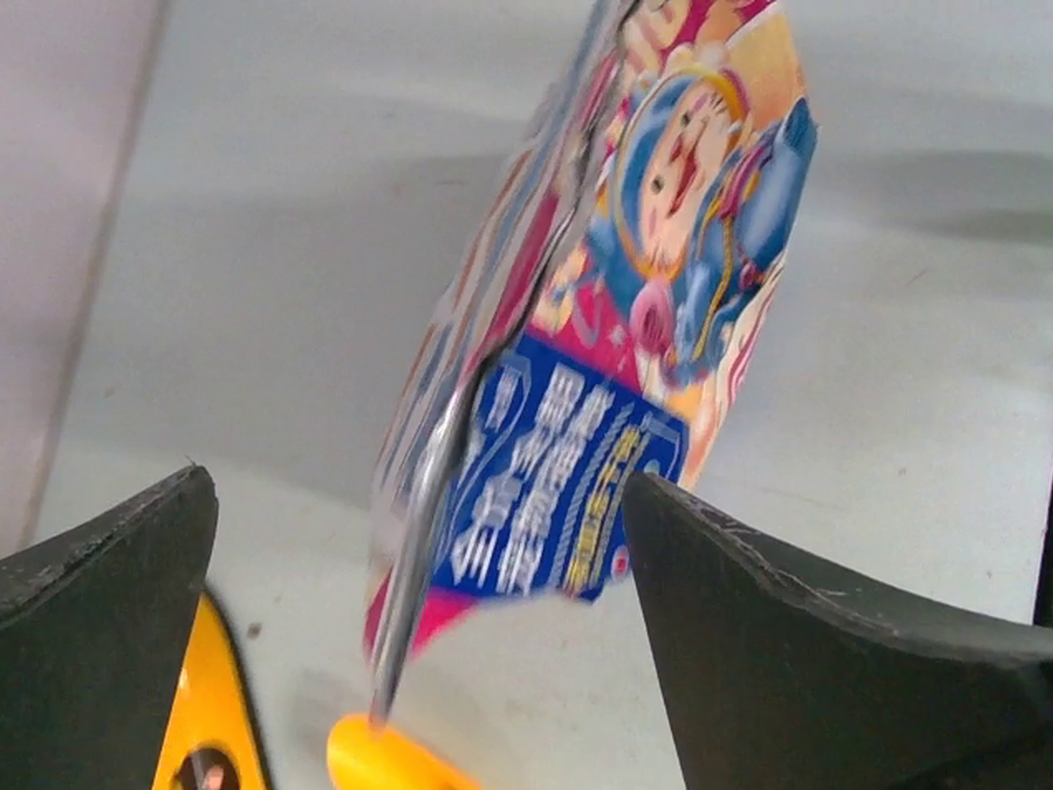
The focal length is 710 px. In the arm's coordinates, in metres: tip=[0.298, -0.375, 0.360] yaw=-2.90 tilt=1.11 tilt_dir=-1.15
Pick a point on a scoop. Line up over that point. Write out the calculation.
Scoop: pixel (376, 761)
Spot straight below the gripper: (527, 506)
Offset right in the picture ~ -0.135 m
Offset up in the picture ~ -0.149 m
Picture right, in the arm's axes = (cos(yaw), sin(yaw)) = (cos(-2.90), sin(-2.90)) = (-0.971, -0.239)
Picture up, in the arm's axes = (-sin(yaw), cos(yaw)) = (0.239, -0.971)
Move = offset right * picture right + offset up * picture up = -0.135 * (-0.971, -0.239) + (-0.149) * (0.239, -0.971) = (0.095, 0.177) m
New position = tip + move = (0.298, -0.375) + (0.095, 0.177) = (0.393, -0.198) m
Length of the move = sqrt(0.095**2 + 0.177**2) = 0.201 m
Already lined up (within 0.02 m)? 0.201 >= 0.02, so no
